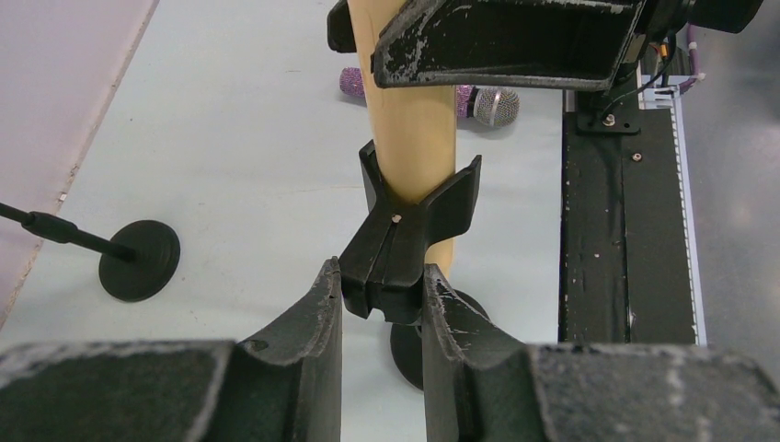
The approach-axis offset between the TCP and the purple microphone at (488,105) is 32.7cm.
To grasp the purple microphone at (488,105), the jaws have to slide right.
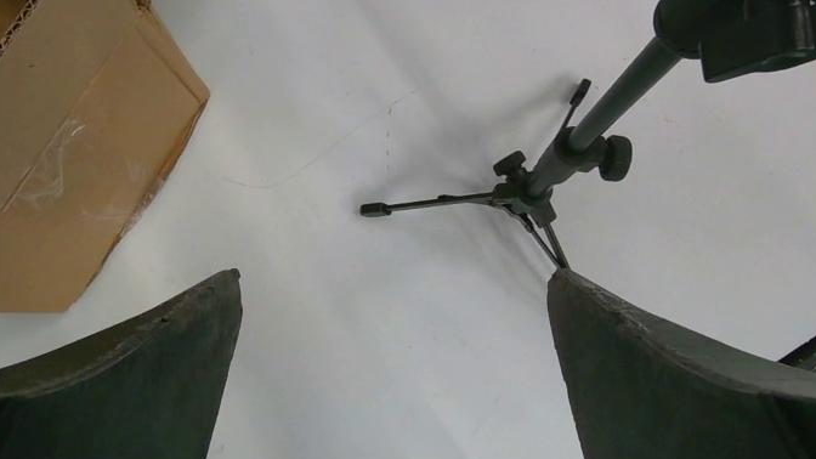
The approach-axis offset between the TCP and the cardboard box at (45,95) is 12.0cm.
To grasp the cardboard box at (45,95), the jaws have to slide left.
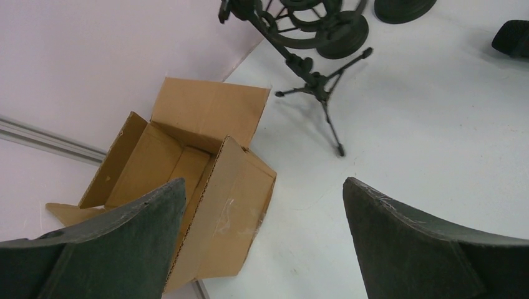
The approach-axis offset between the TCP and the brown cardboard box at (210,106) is 29.1cm.
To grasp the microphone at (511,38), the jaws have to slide right.
